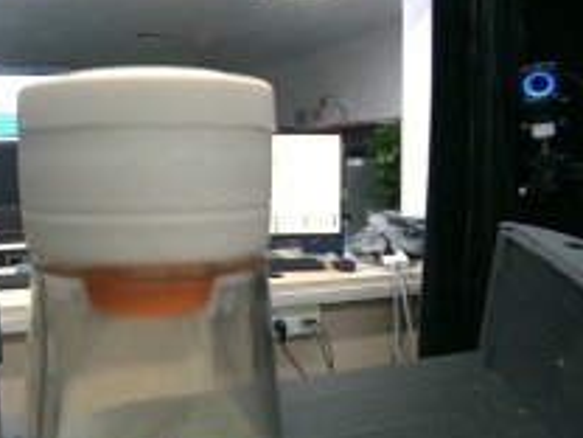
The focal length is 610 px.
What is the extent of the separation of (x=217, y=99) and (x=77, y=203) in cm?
3.0

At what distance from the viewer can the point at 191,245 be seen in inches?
4.03

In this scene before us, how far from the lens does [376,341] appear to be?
170.9cm

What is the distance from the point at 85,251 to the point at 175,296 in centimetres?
1.7

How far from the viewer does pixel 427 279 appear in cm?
137.0

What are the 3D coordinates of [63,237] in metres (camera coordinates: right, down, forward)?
(-0.040, 0.003, 0.102)

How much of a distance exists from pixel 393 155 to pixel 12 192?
11.980 ft

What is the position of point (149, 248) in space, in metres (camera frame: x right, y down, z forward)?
(-0.024, 0.005, 0.100)

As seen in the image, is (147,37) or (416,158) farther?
(147,37)

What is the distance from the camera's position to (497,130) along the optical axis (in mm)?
1258

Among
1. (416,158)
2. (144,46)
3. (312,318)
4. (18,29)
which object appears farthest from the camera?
(144,46)

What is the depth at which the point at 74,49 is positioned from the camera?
5489 mm

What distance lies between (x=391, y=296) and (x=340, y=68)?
4321 millimetres

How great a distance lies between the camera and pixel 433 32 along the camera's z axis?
50.45 inches

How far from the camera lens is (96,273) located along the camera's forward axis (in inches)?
3.97

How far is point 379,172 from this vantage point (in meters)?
4.947

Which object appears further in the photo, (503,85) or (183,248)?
(503,85)

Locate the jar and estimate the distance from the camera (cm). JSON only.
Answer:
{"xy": [144, 195], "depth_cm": 10.0}
